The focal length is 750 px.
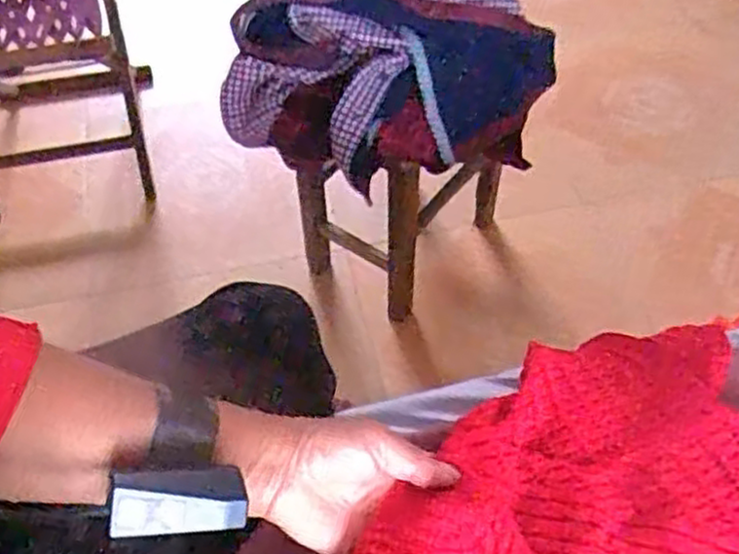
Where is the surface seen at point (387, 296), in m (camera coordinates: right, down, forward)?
(0.030, 0.034, 1.353)

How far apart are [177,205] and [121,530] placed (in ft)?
4.044

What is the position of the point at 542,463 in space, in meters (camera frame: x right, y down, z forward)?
(0.126, 0.137, 0.560)

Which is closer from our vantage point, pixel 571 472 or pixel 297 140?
pixel 571 472

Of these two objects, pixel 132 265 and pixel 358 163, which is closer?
pixel 358 163

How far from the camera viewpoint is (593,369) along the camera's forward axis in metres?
0.606

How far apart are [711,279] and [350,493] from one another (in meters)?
1.224

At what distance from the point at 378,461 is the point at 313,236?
0.958 m

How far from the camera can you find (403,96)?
1.008 m

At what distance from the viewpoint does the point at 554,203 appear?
1551 millimetres

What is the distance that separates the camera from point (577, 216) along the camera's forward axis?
1555 mm

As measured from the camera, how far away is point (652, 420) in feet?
1.876

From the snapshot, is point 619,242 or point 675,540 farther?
point 619,242

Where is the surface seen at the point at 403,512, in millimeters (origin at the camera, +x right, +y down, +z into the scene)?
(20, 142, 456)

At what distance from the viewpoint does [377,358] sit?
1.449 metres

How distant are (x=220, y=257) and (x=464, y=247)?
1.635ft

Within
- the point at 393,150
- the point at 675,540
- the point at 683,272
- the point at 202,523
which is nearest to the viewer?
the point at 202,523

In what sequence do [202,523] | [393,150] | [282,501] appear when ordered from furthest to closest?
[393,150] > [282,501] > [202,523]

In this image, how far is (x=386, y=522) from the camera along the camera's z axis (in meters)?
0.455

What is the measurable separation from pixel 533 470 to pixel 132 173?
124.7 cm

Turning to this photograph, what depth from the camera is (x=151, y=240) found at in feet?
5.002

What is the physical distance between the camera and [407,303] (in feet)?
4.354

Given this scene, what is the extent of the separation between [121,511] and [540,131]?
145.6 centimetres
